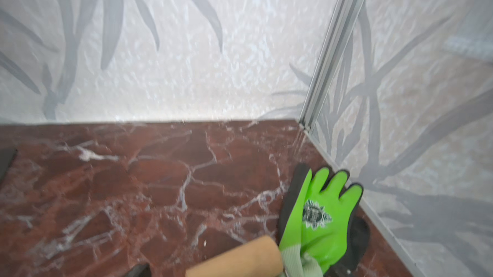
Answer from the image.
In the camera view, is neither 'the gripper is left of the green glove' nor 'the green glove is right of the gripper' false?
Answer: yes
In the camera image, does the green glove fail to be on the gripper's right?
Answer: no
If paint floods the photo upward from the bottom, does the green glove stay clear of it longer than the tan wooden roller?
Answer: yes
